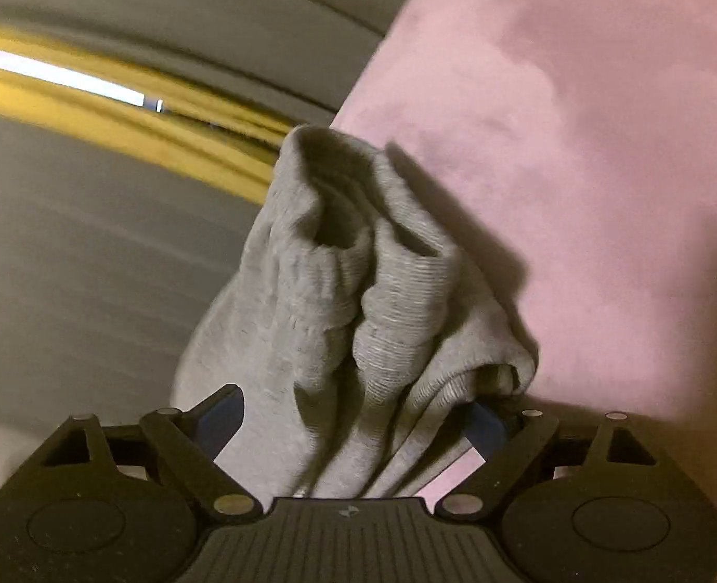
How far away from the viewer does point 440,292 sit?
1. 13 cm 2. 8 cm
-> 1
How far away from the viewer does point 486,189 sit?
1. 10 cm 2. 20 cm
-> 2
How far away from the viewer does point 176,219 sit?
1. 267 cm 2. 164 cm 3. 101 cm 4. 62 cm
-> 3
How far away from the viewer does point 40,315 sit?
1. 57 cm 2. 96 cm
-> 2
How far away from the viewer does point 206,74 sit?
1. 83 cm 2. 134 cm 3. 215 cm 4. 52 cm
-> 1
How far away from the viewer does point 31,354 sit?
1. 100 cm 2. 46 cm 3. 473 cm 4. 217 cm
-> 1
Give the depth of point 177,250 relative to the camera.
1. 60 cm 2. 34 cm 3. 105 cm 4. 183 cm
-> 3
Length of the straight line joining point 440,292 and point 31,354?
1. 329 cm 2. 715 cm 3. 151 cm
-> 3
